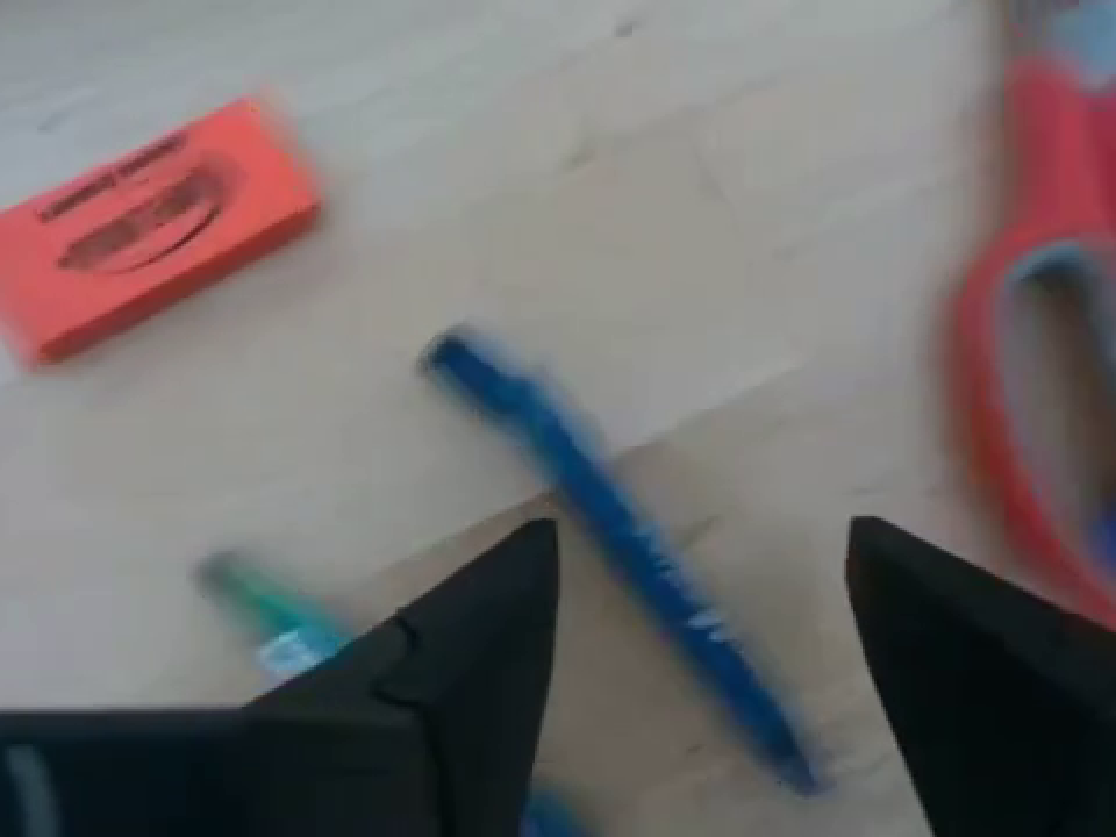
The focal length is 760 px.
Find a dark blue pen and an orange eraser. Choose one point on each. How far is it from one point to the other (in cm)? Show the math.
Dark blue pen: pixel (633, 545), depth ≈ 10.9 cm
Orange eraser: pixel (133, 222), depth ≈ 10.2 cm
Gap across the image ≈ 8.2 cm
Depth gap = 10.9 - 10.2 = 0.7 cm
Distance = √(gap across the image² + depth gap²) = √(8.2² + 0.7²) = 8.2 cm
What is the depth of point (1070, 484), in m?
0.119
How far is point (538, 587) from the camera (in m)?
0.089
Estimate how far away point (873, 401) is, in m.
0.119
